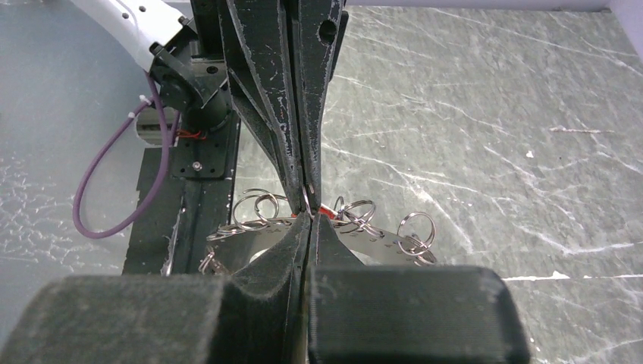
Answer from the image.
Compute the norm of the vector from the surface at [469, 145] to the surface at [290, 90]. Round it. Write numbers in words. Answer: Forty-two centimetres.
Compute the norm of the vector from the surface at [417, 165] to the surface at [14, 214]. Round it. Write numbers in words. Answer: Fifty-three centimetres.
Compute the norm of the vector from the surface at [355, 57] to the surface at [411, 233]. Round it. Write numbers in words. Answer: Thirty-two centimetres.
What's the camera depth reading for the surface at [14, 214]? Round it. Write numbers in words. Answer: Forty-one centimetres.
